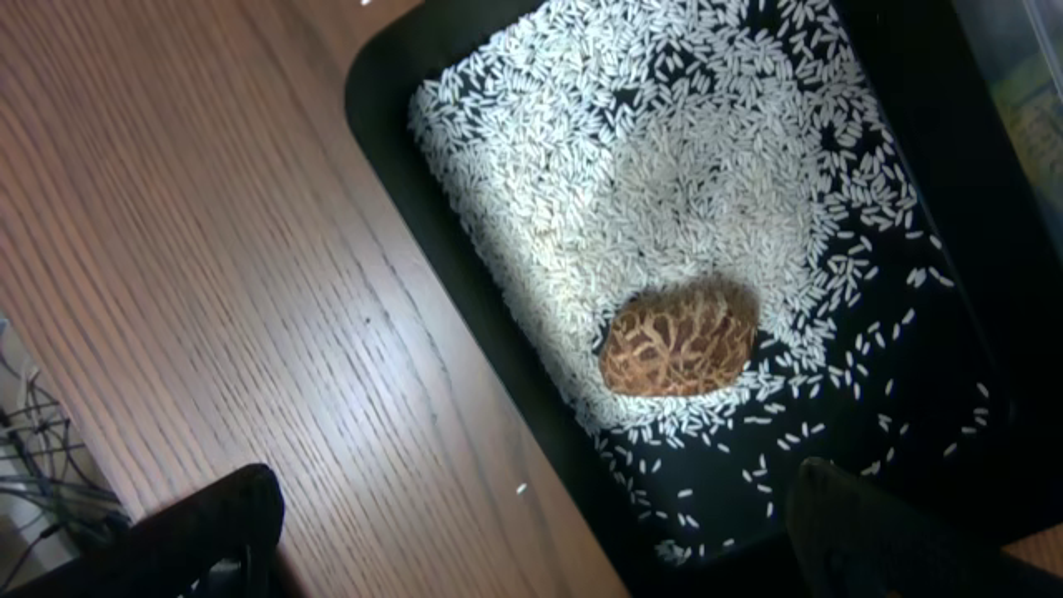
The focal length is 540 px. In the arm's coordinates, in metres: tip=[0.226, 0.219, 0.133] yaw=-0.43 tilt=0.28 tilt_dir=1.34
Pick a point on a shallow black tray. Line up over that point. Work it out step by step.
Shallow black tray: at (994, 492)
Going straight down, the gripper lands at: (552, 321)
Gap right in the picture ≈ 0.187 m
Gap up in the picture ≈ -0.066 m
Picture right, in the arm's axes = (cos(yaw), sin(yaw)) = (cos(-0.43), sin(-0.43)) = (0.909, -0.417)
Picture up, in the arm's axes = (-sin(yaw), cos(yaw)) = (0.417, 0.909)
Move = gap right · picture right + gap up · picture up = 0.187 · (0.909, -0.417) + (-0.066) · (0.417, 0.909) = (0.142, -0.138) m
New position = tip + move = (0.226, 0.219) + (0.142, -0.138) = (0.368, 0.081) m
Distance to move = √(0.142² + (-0.138)²) = 0.198 m
Lined up to begin with (within 0.02 m)? 0.198 ≥ 0.02, so no
